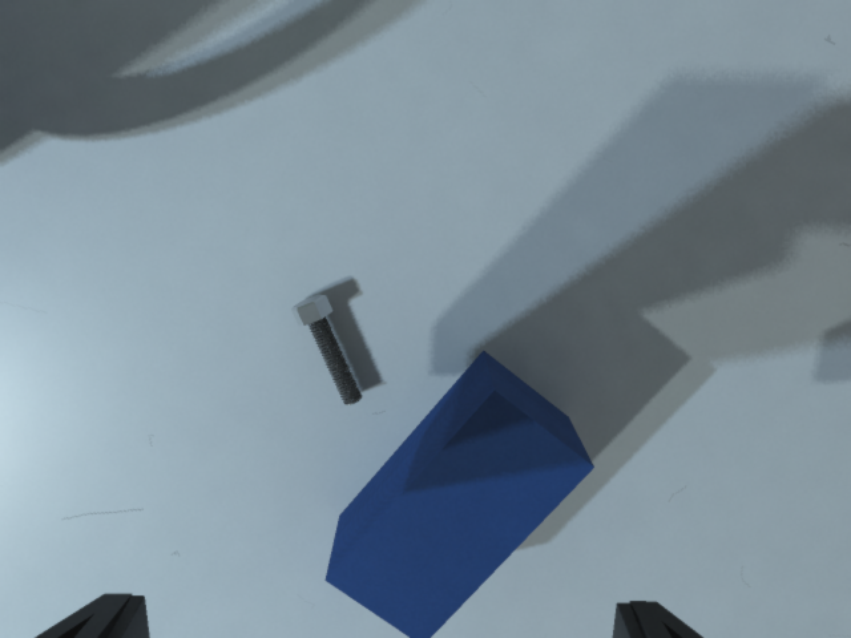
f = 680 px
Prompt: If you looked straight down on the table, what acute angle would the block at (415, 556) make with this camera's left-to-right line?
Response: 51°

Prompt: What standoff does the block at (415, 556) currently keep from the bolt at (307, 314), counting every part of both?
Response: 0.016 m

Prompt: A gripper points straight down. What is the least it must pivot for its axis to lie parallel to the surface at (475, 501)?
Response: 90°

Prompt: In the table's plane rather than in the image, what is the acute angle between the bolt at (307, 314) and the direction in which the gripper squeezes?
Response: 67°

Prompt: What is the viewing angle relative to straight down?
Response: 15°

